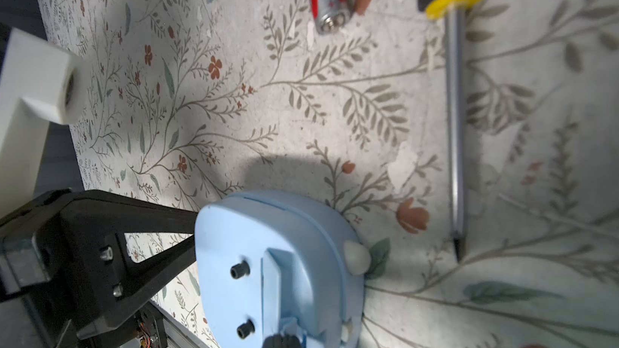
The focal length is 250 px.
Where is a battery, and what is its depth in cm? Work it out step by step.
Position in the image: (331, 14)
Endpoints: (311, 10), (347, 3)
Span in pixels = √((347 - 311)² + (10 - 3)²) = 37 px
True span ≈ 1.3 cm
Distance = focal length · true span / span in pixels = 250 · 1.3 / 37 = 8.8 cm
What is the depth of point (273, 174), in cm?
14.8
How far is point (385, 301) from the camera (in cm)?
11.6
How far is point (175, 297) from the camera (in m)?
0.299
